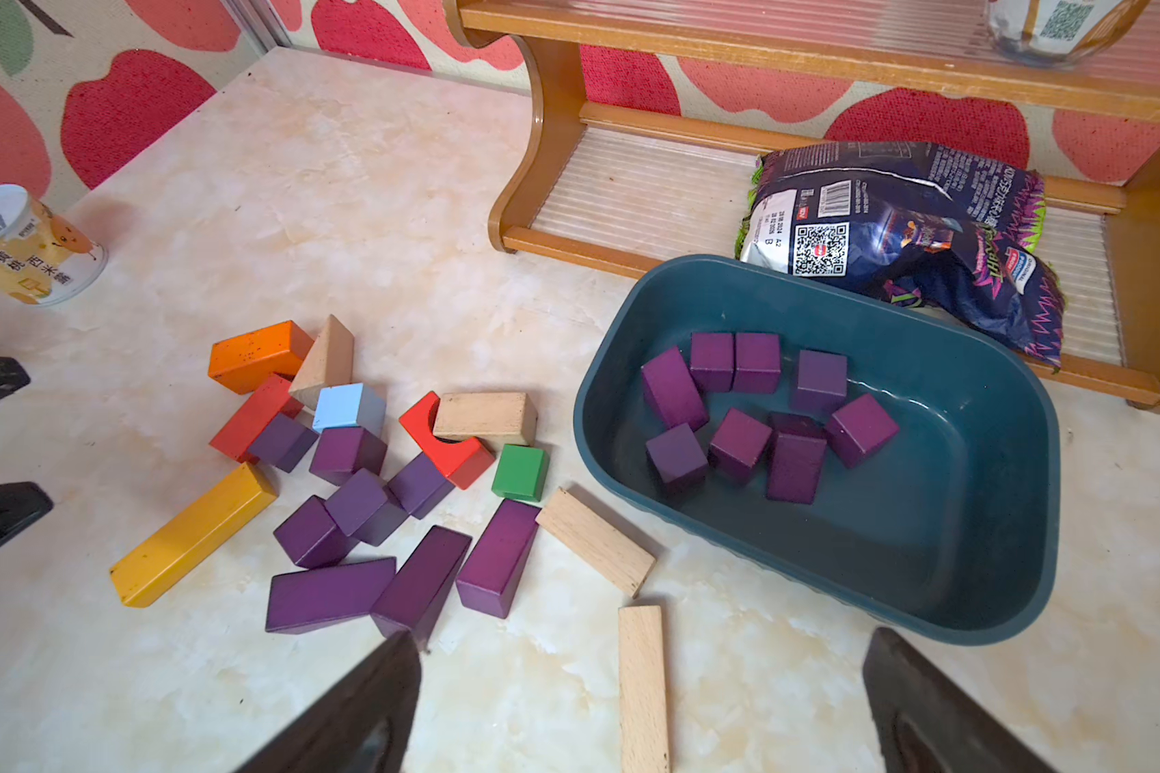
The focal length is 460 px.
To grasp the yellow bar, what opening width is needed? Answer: 3.3 cm.
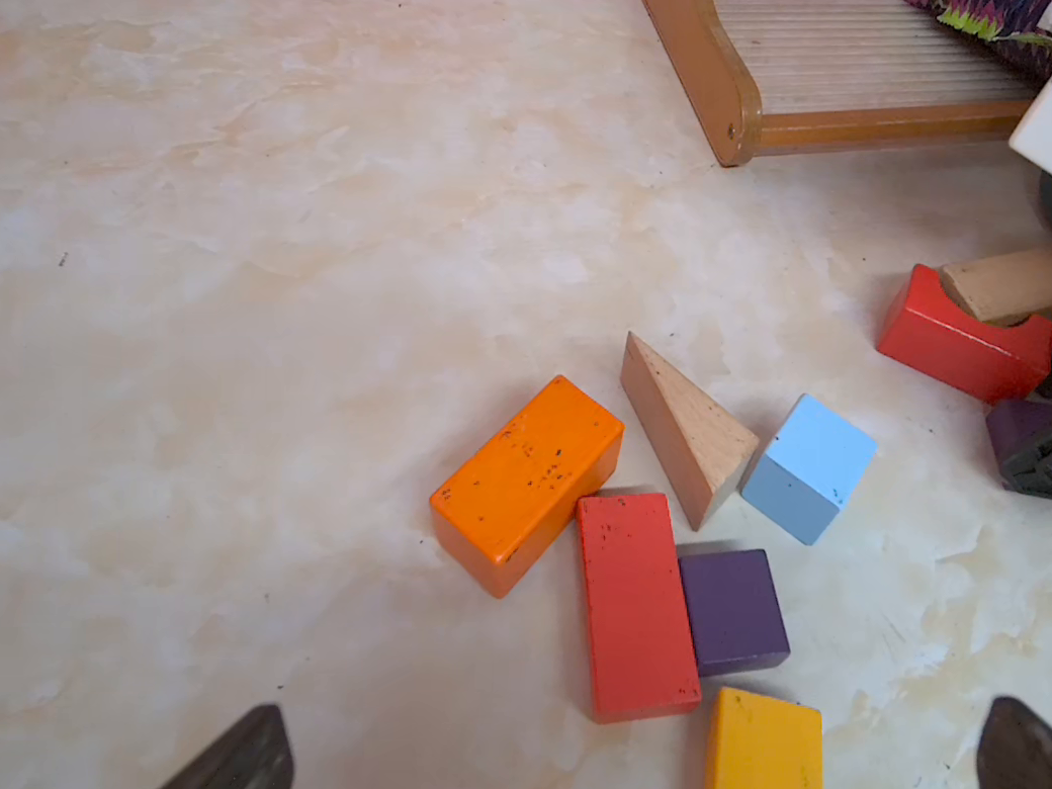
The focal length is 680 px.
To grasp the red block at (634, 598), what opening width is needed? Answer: 2.9 cm.
